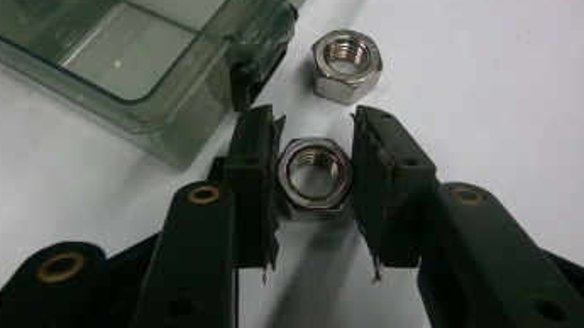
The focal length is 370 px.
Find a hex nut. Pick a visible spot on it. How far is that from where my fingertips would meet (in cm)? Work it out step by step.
Where the fingertips would meet: pixel (310, 149), depth ≈ 11.4 cm
Hex nut: pixel (346, 44), depth ≈ 12.1 cm
Forward = object depth - fingertip depth = 12.1 - 11.4 = 0.7 cm
Right of the fingertips ≈ 1.2 cm
Down from the fingertips ≈ -3.4 cm
Distance = sqrt(forward^2 + right^2 + down^2) = sqrt(0.7^2 + 1.2^2 + (-3.4)^2) = 3.7 cm
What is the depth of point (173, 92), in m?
0.081
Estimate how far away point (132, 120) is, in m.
0.077
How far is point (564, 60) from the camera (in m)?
0.129
